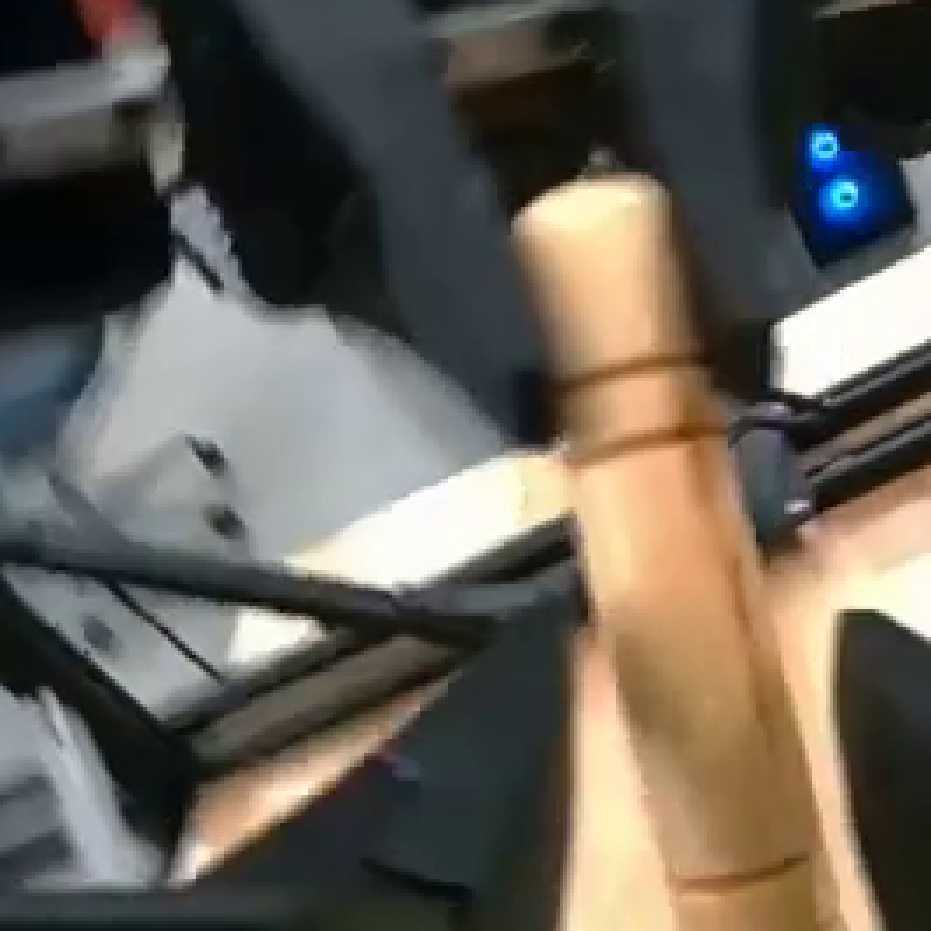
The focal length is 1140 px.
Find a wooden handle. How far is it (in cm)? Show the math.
Pixel: (673, 565)
Endpoints: (616, 665), (773, 627)
Size in the image = sqrt((773 - 616)**2 + (665 - 627)**2) = 162 px
Actual size ~ 1.5 cm
Distance = focal length * actual size / size in the image = 1140 * 1.5 / 162 = 10.6 cm
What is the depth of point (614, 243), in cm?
10.6
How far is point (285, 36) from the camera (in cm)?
12.8
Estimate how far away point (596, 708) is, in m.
0.578
